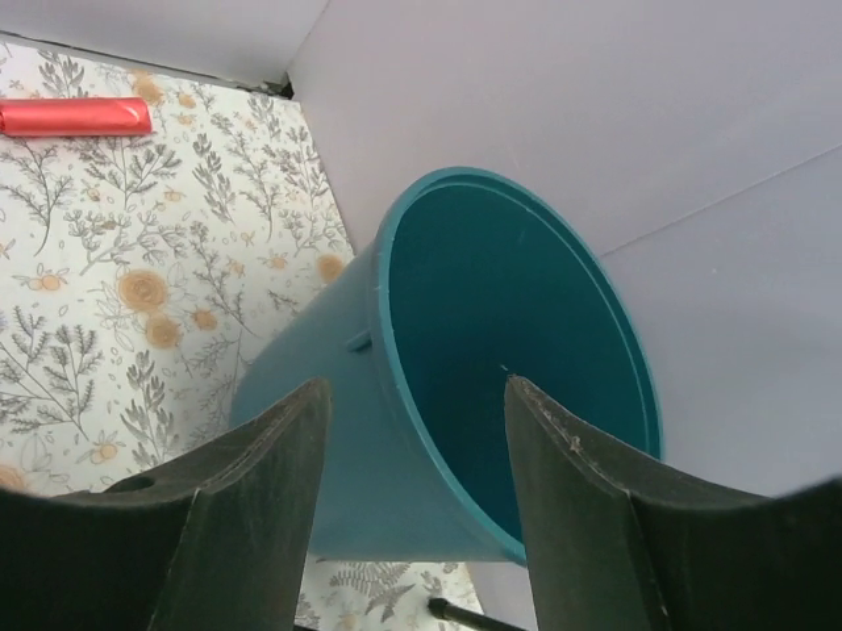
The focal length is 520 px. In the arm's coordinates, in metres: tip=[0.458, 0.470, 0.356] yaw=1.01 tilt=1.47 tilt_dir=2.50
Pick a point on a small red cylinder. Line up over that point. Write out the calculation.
Small red cylinder: pixel (24, 117)
Spot straight below the gripper: (124, 539)
Offset right in the picture ≈ -0.168 m
Offset up in the picture ≈ 0.291 m
Picture right, in the arm's axes = (cos(yaw), sin(yaw)) = (cos(1.01), sin(1.01)) = (0.532, 0.847)
Picture up, in the arm's axes = (-sin(yaw), cos(yaw)) = (-0.847, 0.532)
Move = offset right × picture right + offset up × picture up = -0.168 × (0.532, 0.847) + 0.291 × (-0.847, 0.532) = (-0.336, 0.013) m
Goal = tip + move = (0.458, 0.470) + (-0.336, 0.013) = (0.122, 0.483) m
Length of the move = √((-0.336)² + 0.013²) = 0.336 m
Lined up before the move (within 0.02 m)? 0.336 ≥ 0.02, so no
